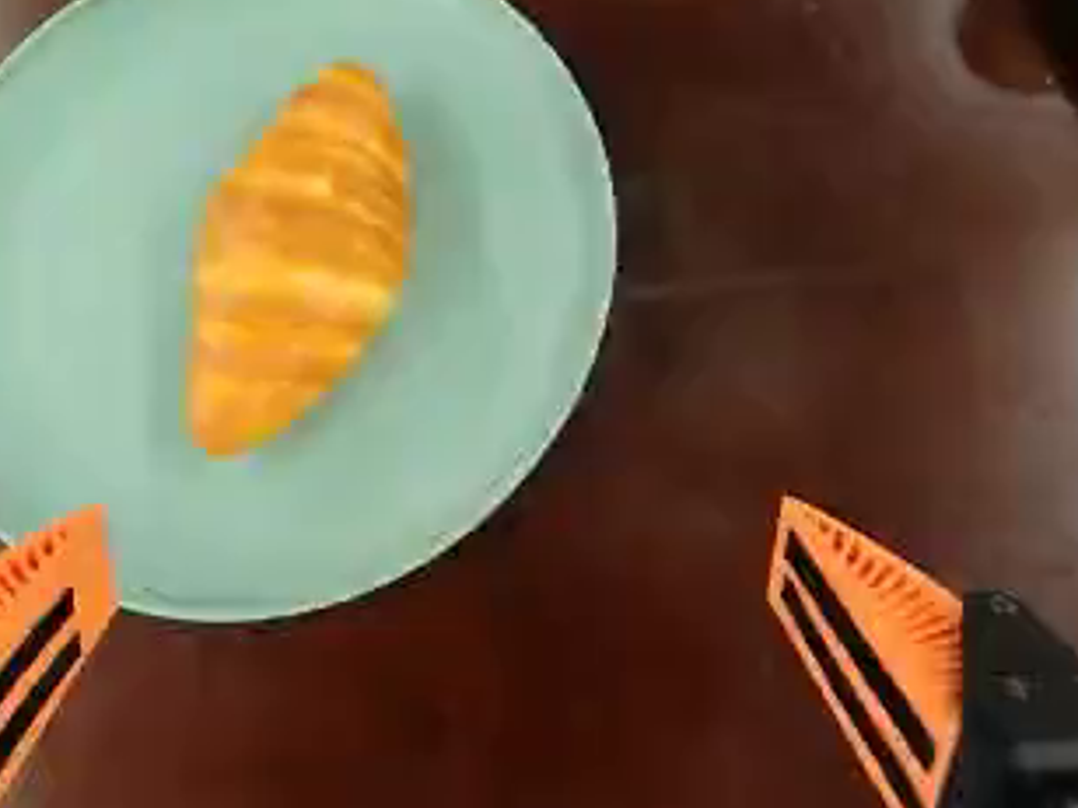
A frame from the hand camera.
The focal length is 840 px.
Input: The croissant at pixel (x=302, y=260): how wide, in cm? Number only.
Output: 6.7
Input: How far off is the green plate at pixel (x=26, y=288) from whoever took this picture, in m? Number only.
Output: 0.310
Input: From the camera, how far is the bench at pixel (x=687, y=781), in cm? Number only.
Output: 24.9
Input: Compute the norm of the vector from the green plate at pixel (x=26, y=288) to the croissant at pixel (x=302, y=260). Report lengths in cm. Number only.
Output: 12.1
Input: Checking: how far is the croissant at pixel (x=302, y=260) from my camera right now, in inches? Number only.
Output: 10.3
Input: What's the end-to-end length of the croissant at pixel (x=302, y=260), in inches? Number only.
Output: 4.6
